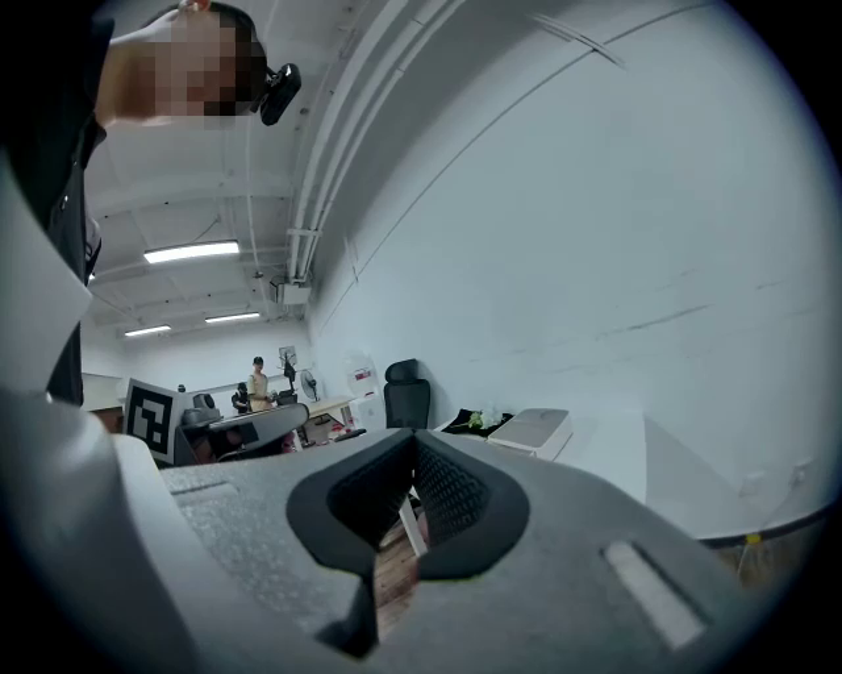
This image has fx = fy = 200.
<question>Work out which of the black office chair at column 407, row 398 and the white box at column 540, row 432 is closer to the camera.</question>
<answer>the white box</answer>
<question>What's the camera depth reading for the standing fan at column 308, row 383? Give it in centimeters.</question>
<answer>442.7 cm</answer>
